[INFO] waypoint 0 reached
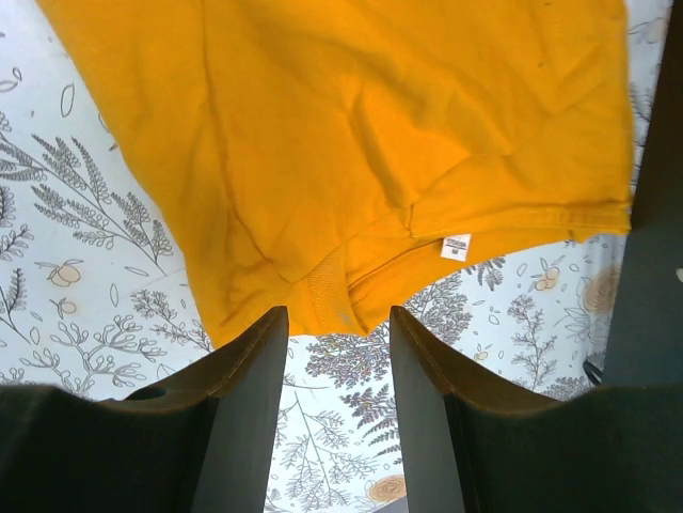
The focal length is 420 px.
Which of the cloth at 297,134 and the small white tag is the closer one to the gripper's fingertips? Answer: cloth
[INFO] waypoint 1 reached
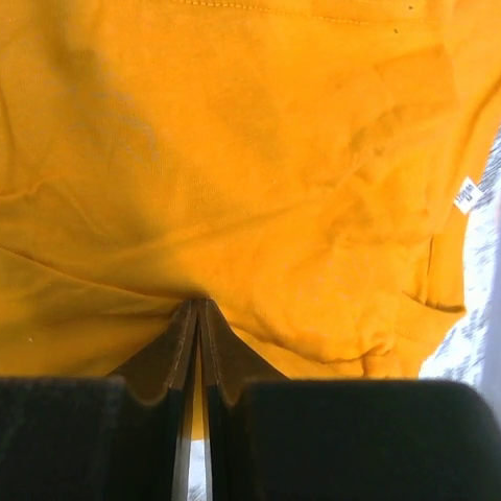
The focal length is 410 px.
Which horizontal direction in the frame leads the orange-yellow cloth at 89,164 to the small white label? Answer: right
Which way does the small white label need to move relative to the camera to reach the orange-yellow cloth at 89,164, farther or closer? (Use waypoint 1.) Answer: closer
